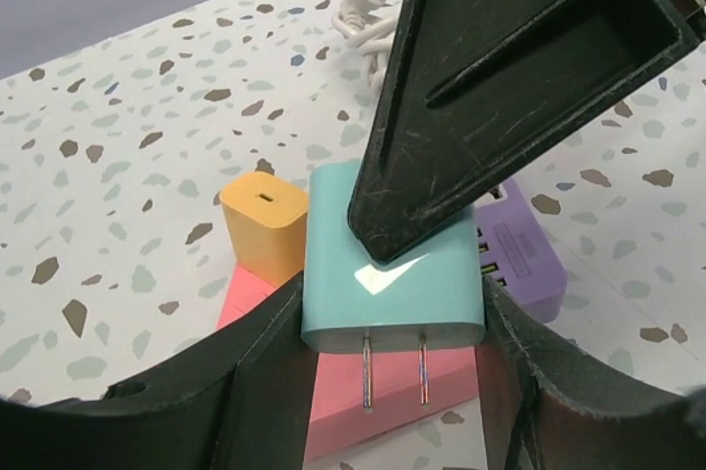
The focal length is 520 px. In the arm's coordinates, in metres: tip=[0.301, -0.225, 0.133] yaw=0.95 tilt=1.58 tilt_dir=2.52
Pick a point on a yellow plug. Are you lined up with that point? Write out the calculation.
Yellow plug: pixel (266, 209)
Spot straight below the gripper: (398, 284)
Gap right in the picture ≈ -0.066 m
Gap up in the picture ≈ 0.071 m
Picture right, in the arm's axes = (cos(yaw), sin(yaw)) = (cos(0.95), sin(0.95)) = (0.582, 0.813)
Picture up, in the arm's axes = (-sin(yaw), cos(yaw)) = (-0.813, 0.582)
Move = gap right × picture right + gap up × picture up = -0.066 × (0.582, 0.813) + 0.071 × (-0.813, 0.582) = (-0.096, -0.012) m
Goal = tip + move = (0.301, -0.225) + (-0.096, -0.012) = (0.205, -0.237) m
Length of the move = √((-0.096)² + (-0.012)²) = 0.097 m
Lined up (within 0.02 m)? 0.097 ≥ 0.02, so no
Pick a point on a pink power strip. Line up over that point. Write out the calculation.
Pink power strip: pixel (340, 424)
Spot straight below the gripper: (398, 284)
Gap right in the picture ≈ -0.034 m
Gap up in the picture ≈ -0.009 m
Picture right, in the arm's axes = (cos(yaw), sin(yaw)) = (cos(0.95), sin(0.95)) = (0.582, 0.813)
Picture up, in the arm's axes = (-sin(yaw), cos(yaw)) = (-0.813, 0.582)
Move = gap right × picture right + gap up × picture up = -0.034 × (0.582, 0.813) + (-0.009) × (-0.813, 0.582) = (-0.012, -0.033) m
Goal = tip + move = (0.301, -0.225) + (-0.012, -0.033) = (0.289, -0.258) m
Length of the move = √((-0.012)² + (-0.033)²) = 0.035 m
Lined up already (within 0.02 m)? 0.035 ≥ 0.02, so no
